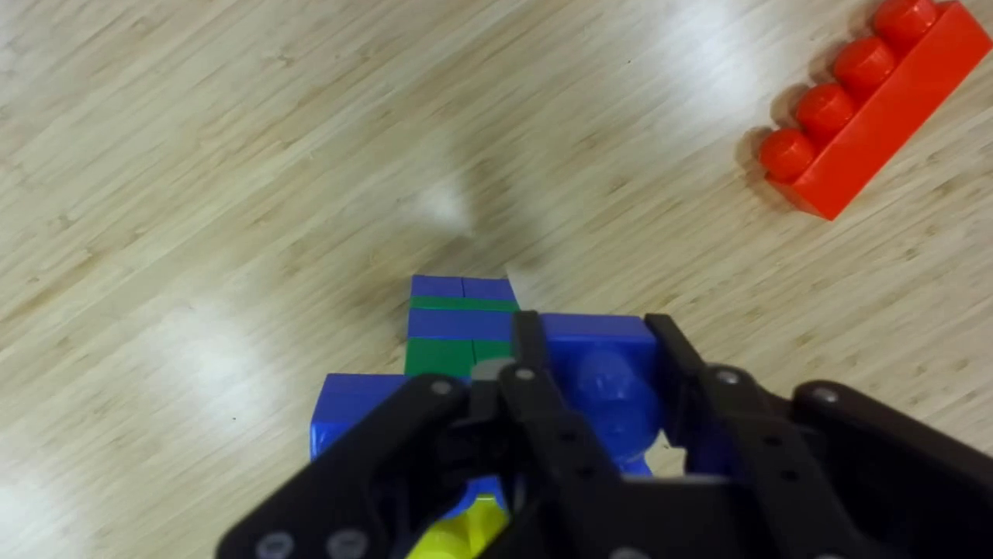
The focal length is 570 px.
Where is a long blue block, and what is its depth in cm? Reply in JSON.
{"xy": [481, 288], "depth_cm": 34.8}
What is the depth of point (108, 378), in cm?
36.4
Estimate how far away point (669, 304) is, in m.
0.390
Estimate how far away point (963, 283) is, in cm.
40.6
